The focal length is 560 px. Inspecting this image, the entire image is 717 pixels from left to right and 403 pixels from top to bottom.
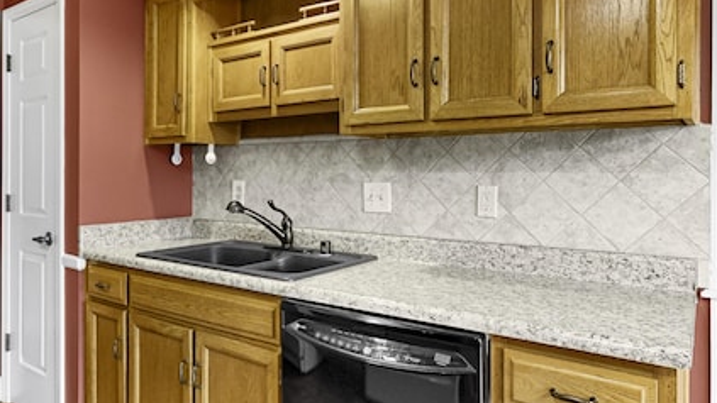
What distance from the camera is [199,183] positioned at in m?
2.91

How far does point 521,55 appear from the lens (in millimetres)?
1590

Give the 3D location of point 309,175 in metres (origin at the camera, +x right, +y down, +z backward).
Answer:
(-0.22, -0.12, -2.49)

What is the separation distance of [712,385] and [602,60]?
35.8 inches

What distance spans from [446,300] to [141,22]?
2045 millimetres

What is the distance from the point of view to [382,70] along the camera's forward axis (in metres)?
1.87

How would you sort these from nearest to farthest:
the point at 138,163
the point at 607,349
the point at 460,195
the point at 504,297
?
1. the point at 607,349
2. the point at 504,297
3. the point at 460,195
4. the point at 138,163

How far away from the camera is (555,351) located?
1.31m

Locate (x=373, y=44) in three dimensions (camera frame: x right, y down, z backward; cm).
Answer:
(5, -53, -188)

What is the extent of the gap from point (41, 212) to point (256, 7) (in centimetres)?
146

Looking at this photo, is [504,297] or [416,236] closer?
[504,297]

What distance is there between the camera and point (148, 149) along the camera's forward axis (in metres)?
2.69

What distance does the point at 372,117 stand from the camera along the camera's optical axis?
1.89 meters

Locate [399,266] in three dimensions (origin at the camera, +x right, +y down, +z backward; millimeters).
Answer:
(143, 233, -2060)

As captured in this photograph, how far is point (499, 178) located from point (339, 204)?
704 millimetres

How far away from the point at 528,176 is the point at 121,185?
1811 millimetres

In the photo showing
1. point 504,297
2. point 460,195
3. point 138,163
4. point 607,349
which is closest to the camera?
point 607,349

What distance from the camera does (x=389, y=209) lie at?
2239 millimetres

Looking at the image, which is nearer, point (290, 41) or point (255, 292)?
point (255, 292)

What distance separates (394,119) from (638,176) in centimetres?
75

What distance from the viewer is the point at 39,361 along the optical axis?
272 cm

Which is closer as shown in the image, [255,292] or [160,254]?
[255,292]

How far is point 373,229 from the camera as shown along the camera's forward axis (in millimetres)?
2289
